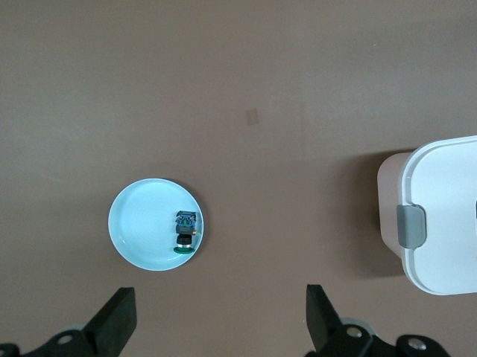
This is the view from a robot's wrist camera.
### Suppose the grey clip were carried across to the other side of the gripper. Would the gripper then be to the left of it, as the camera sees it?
No.

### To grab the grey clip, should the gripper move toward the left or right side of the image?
Right.

